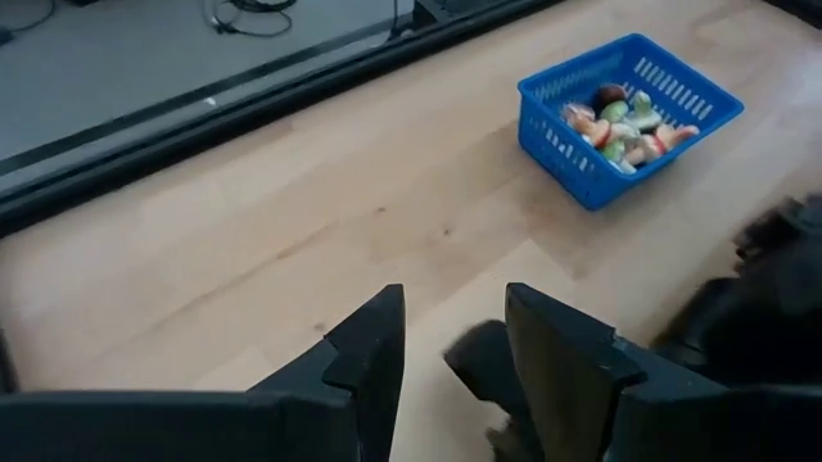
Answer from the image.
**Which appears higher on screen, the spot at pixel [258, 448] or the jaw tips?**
The jaw tips are higher in the picture.

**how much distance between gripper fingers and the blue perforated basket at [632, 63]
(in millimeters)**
The straight-line distance between the gripper tips and the blue perforated basket at [632, 63] is 371 millimeters.

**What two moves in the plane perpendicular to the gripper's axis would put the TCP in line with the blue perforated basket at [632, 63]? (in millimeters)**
To line the gripper up with the blue perforated basket at [632, 63] in its own frame, it should move 187 millimeters to the right and 74 millimeters up.

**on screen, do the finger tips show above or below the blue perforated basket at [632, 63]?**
The finger tips appear below the blue perforated basket at [632, 63] in the image.

